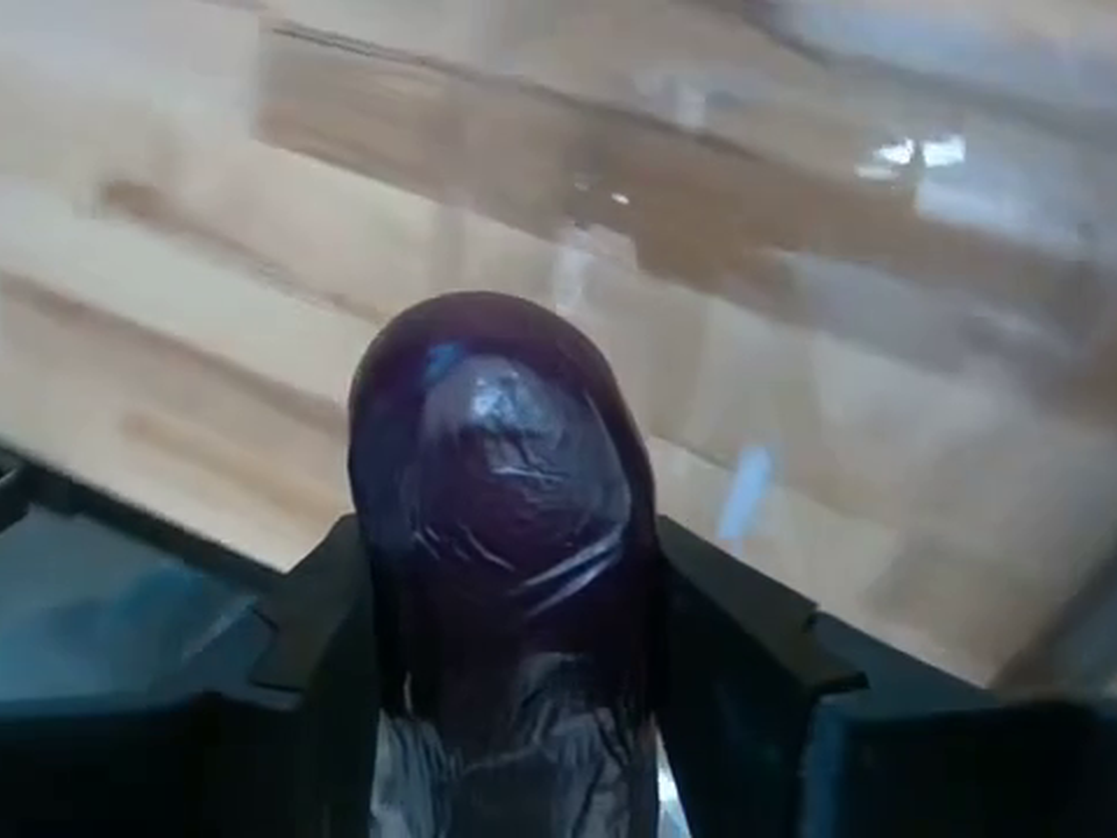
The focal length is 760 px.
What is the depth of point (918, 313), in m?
0.22
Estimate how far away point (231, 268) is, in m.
0.28
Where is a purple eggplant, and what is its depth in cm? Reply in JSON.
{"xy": [499, 464], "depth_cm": 8.5}
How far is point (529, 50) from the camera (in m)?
0.22
